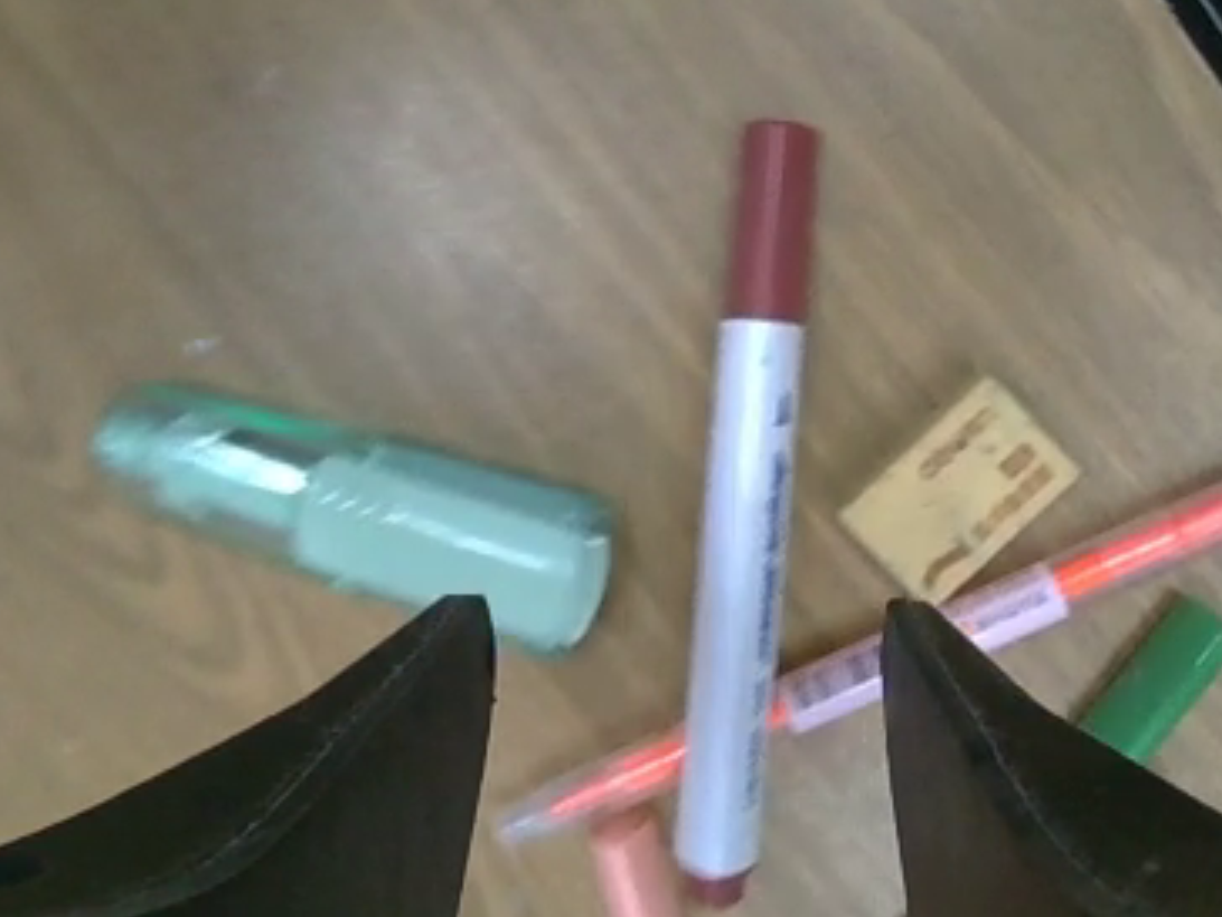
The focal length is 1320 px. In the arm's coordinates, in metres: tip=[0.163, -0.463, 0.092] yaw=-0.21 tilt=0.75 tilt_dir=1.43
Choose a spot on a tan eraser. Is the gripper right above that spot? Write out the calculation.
Tan eraser: pixel (981, 471)
Where the gripper would land: (725, 539)
Error right in the image ~ 0.040 m
Error up in the image ~ 0.011 m
Image right, in the arm's axes = (cos(yaw), sin(yaw)) = (cos(-0.21), sin(-0.21)) = (0.978, -0.208)
Image up, in the arm's axes = (-sin(yaw), cos(yaw)) = (0.208, 0.978)
Move = error right * image right + error up * image up = 0.040 * (0.978, -0.208) + 0.011 * (0.208, 0.978) = (0.041, 0.002) m
Target = tip + move = (0.163, -0.463) + (0.041, 0.002) = (0.204, -0.461) m
Length of the move = sqrt(0.041**2 + 0.002**2) = 0.041 m
Lined up (within 0.02 m)? 0.041 >= 0.02, so no
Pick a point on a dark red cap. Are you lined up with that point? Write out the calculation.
Dark red cap: pixel (780, 152)
Where the gripper would land: (725, 539)
Error right in the image ~ 0.009 m
Error up in the image ~ 0.059 m
Image right, in the arm's axes = (cos(yaw), sin(yaw)) = (cos(-0.21), sin(-0.21)) = (0.978, -0.208)
Image up, in the arm's axes = (-sin(yaw), cos(yaw)) = (0.208, 0.978)
Move = error right * image right + error up * image up = 0.009 * (0.978, -0.208) + 0.059 * (0.208, 0.978) = (0.021, 0.056) m
Target = tip + move = (0.163, -0.463) + (0.021, 0.056) = (0.184, -0.407) m
Length of the move = sqrt(0.021**2 + 0.056**2) = 0.060 m
Lined up (within 0.02 m)? 0.060 >= 0.02, so no
